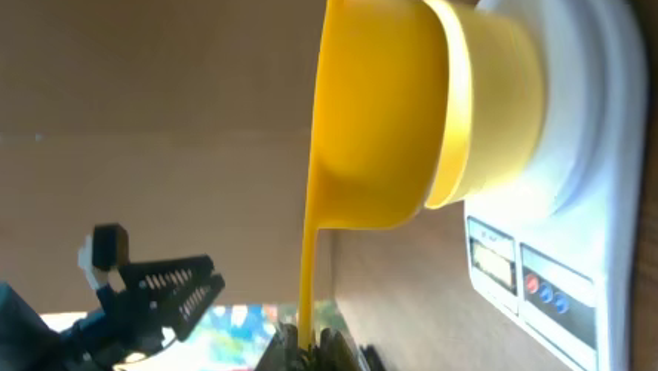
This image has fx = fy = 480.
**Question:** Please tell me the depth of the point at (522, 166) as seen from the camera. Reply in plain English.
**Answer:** Seen from the camera, the point at (522, 166) lies at a depth of 26.0 cm.

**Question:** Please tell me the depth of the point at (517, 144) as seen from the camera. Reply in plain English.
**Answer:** Seen from the camera, the point at (517, 144) lies at a depth of 24.5 cm.

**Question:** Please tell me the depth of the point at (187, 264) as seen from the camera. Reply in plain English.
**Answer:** Seen from the camera, the point at (187, 264) lies at a depth of 44.4 cm.

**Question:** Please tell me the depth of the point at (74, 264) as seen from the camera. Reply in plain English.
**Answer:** Seen from the camera, the point at (74, 264) lies at a depth of 103.5 cm.

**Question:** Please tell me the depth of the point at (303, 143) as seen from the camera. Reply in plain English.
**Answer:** Seen from the camera, the point at (303, 143) lies at a depth of 108.4 cm.

